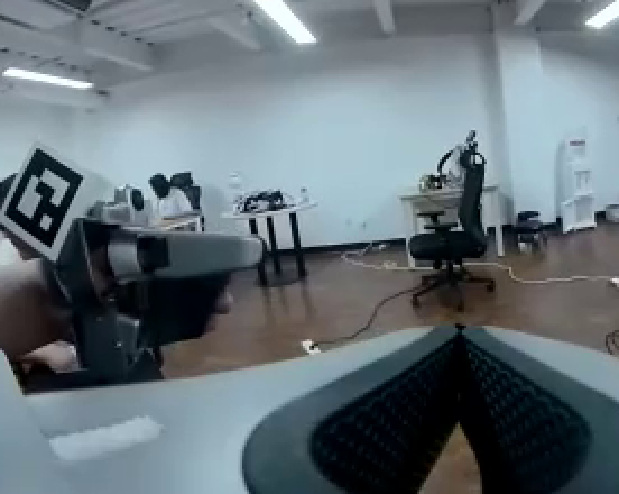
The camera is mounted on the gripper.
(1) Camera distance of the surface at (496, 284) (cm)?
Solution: The depth is 255.7 cm.
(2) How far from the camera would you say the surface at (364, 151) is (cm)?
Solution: 418.6 cm, roughly.
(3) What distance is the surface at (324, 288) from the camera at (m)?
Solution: 3.451 m or so.
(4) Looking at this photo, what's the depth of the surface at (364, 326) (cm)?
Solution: Roughly 250.3 cm.
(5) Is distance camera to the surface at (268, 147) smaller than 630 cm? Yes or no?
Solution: Yes
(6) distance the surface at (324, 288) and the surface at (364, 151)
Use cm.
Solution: 180.6 cm
